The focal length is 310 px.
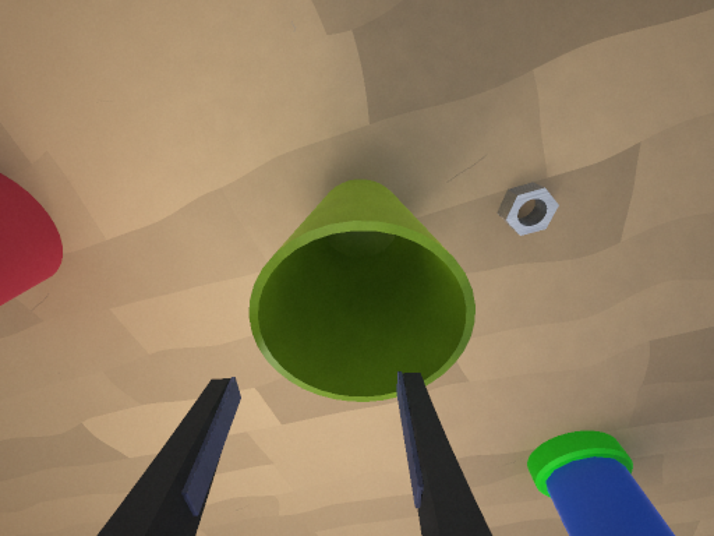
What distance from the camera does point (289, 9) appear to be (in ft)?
0.478

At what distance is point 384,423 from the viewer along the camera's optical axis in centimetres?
29.2

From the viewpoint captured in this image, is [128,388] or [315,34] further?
[128,388]

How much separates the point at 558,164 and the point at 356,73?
0.410 feet

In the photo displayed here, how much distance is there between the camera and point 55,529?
1.304 feet

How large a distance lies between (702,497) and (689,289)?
322mm

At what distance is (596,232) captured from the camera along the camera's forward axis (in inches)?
7.83

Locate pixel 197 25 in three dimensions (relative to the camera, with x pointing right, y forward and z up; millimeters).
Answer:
(-77, 149, 117)

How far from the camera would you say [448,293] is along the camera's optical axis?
0.118 metres

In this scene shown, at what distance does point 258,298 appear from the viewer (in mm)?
100

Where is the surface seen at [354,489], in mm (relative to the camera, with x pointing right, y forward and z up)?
(-2, 348, -249)

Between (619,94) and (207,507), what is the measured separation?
533 mm

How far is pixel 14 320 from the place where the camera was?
0.235m

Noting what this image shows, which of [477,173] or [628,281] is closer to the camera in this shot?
[477,173]

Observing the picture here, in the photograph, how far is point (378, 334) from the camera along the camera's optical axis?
0.485ft

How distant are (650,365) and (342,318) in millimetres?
273
